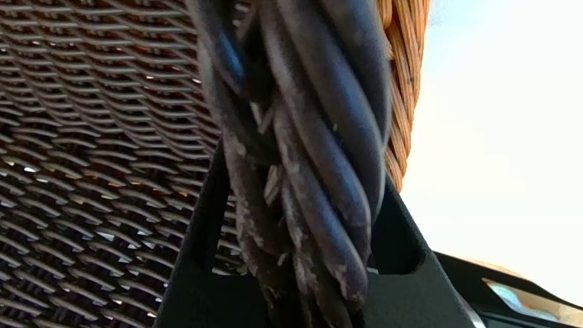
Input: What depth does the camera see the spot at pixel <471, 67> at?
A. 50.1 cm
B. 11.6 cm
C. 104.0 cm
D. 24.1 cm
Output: D
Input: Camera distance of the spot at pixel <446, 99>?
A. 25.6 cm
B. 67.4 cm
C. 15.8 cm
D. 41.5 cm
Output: A
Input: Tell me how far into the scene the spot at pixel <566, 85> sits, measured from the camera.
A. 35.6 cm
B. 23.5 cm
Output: B
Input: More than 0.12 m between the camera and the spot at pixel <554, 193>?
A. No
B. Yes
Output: B
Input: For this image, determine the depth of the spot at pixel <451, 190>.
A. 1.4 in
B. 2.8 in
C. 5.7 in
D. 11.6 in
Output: D
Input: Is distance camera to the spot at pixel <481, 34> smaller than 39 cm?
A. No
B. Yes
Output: B
